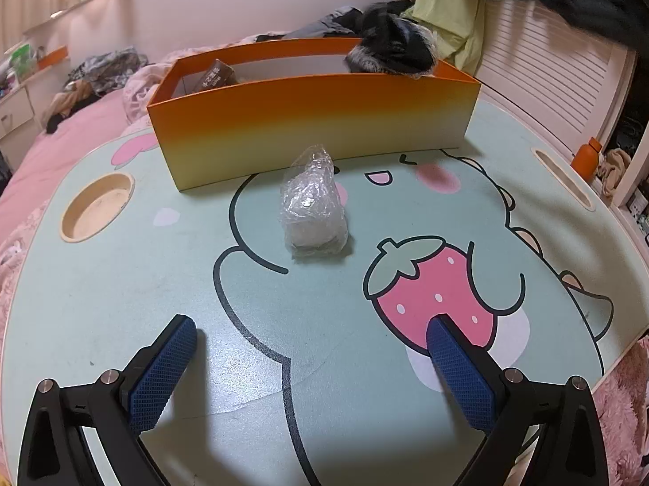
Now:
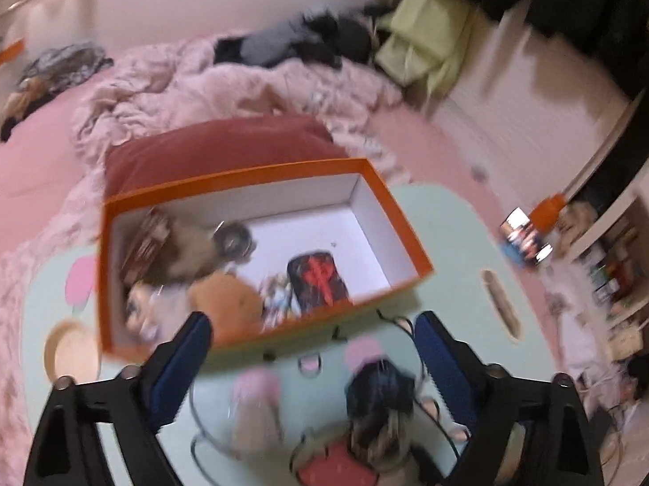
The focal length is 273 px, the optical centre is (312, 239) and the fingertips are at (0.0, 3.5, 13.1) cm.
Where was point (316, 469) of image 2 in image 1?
[403, 297]
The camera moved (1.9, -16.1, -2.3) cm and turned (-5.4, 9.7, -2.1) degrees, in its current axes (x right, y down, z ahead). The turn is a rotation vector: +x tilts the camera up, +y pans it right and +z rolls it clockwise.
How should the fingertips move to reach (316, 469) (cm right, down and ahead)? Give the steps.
Same point in image 1: (403, 297)
Lens distortion: too large to triangulate
Depth ~ 15.5 cm
Right of the camera ~ 0.3 cm
Down from the camera ~ 17.8 cm
From the fingertips = (right, down, depth) - fingertips = (0.3, 17.8, 15.5) - (0.0, 3.5, 13.1) = (0.3, 14.3, 2.4) cm
Would the fingertips close on that exact spot? no
